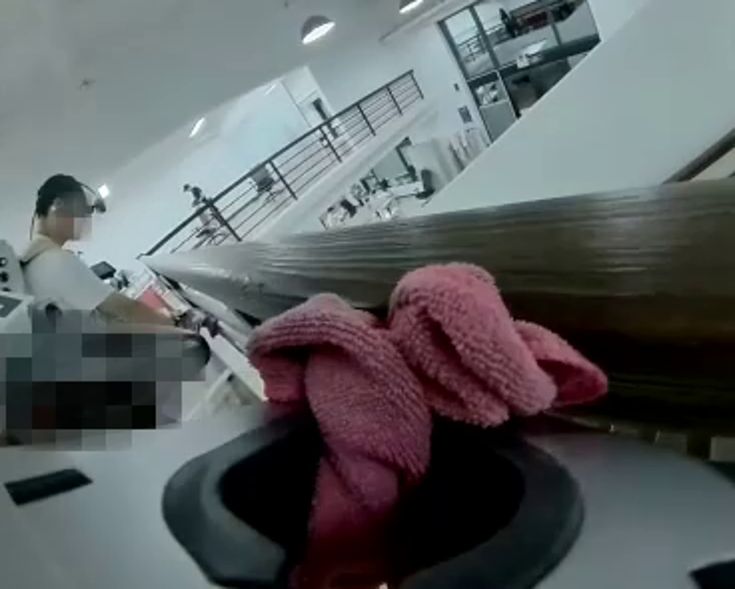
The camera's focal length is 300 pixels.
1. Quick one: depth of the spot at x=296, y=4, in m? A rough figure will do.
3.72 metres
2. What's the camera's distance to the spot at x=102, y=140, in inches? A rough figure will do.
114 inches
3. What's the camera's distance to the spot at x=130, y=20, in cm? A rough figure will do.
216 centimetres
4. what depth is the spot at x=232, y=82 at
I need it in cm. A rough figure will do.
378 centimetres
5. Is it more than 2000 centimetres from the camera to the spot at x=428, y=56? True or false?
False
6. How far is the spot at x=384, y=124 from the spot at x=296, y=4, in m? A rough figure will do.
3.45 metres
